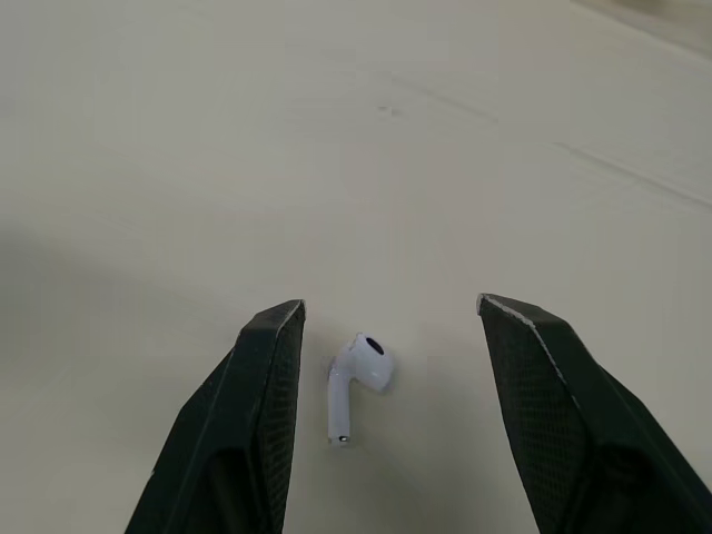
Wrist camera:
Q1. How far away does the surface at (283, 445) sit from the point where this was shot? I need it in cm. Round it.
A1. Roughly 8 cm.

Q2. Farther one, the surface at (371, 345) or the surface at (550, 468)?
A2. The farther one is the surface at (371, 345).

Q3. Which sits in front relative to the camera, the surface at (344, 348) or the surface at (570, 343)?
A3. The surface at (570, 343) is nearer the lens.

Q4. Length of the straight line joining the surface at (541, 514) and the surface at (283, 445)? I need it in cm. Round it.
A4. Approximately 4 cm.

